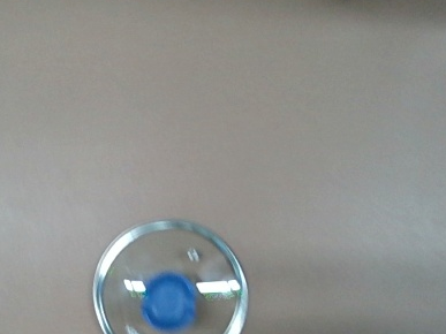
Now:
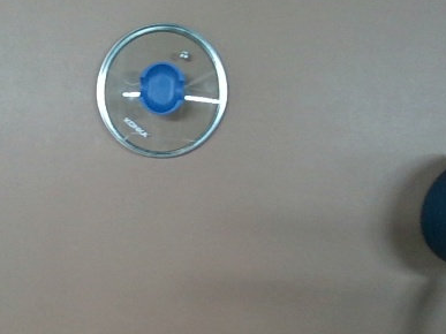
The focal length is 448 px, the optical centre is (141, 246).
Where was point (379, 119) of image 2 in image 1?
[435, 315]
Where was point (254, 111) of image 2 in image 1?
[280, 312]
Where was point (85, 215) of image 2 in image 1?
out of view
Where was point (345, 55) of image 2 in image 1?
[383, 245]
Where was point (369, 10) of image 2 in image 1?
[404, 195]
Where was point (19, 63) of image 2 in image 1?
[5, 269]
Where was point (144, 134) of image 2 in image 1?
out of view
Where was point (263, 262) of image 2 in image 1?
out of view
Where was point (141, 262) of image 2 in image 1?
out of view
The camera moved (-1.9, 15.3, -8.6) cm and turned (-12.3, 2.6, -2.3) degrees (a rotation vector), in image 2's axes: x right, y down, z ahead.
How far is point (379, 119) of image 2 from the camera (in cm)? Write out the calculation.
Same point in image 1: (435, 315)
Lens distortion: small
With the camera's turn undone = (435, 315) rotated by (12.3, -2.6, 2.3) degrees = (402, 229)
Disparity in y = 229 - 119 = 110 px
Pixels from centre = 229 - 246 = -17 px
Depth = (focal length · move down - pixels from centre · move ahead) / disparity = (448 · 15.3 - (-17) · (-8.6)) / 110 = (6854.4 - 146.2) / 110 = 6708.2 / 110 = 61.0 cm
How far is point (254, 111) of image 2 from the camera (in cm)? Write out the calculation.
Same point in image 1: (280, 312)
Lens distortion: small
With the camera's turn undone = (280, 312) rotated by (12.3, -2.6, 2.3) degrees = (256, 220)
Disparity in y = 220 - 111 = 109 px
Pixels from centre = 220 - 246 = -26 px
Depth = (focal length · move down - pixels from centre · move ahead) / disparity = (448 · 15.3 - (-26) · (-8.6)) / 109 = (6854.4 - 223.6) / 109 = 6630.8 / 109 = 60.8 cm
